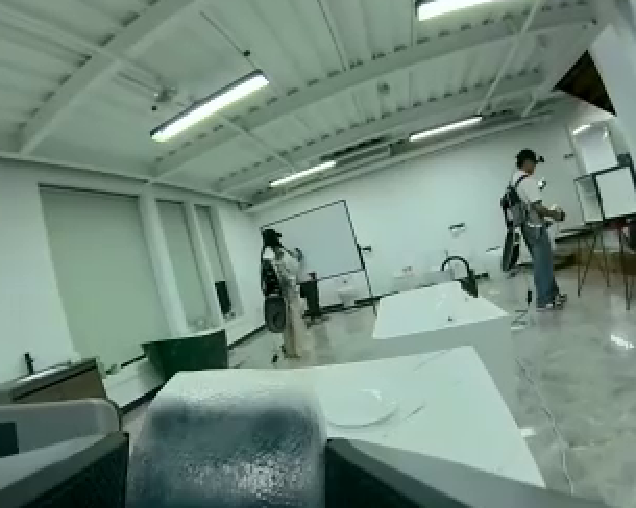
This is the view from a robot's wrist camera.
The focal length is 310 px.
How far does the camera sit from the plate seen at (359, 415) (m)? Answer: Around 0.614 m.
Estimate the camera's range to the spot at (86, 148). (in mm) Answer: Close to 2754 mm.
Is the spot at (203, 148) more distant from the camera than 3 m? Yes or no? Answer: yes
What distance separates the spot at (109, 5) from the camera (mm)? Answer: Estimated at 1390 mm.
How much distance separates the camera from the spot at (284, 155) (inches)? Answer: About 200.3 in from the camera.
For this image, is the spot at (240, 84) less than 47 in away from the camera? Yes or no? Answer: no
